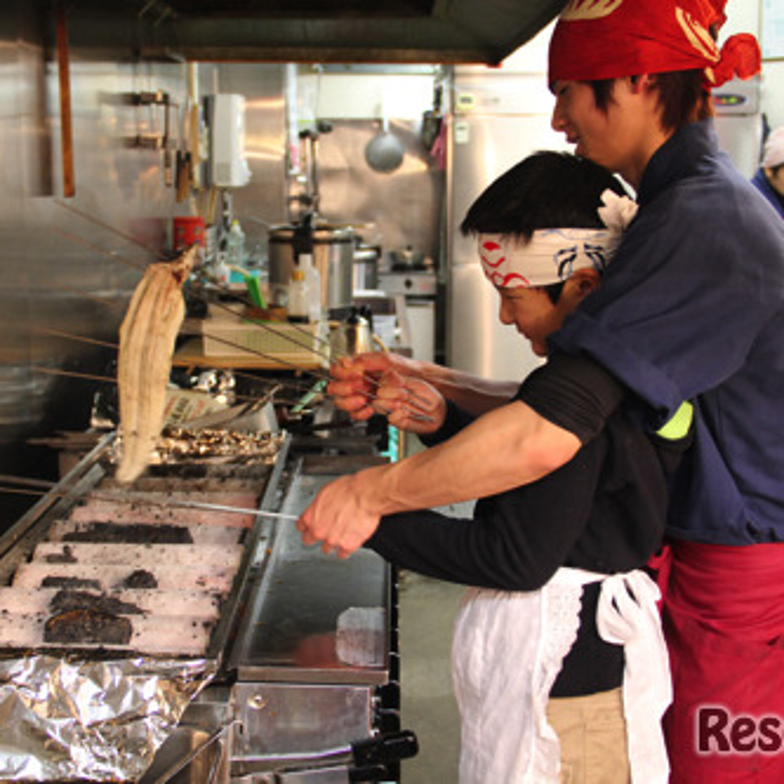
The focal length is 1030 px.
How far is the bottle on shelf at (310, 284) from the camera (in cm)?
435.5
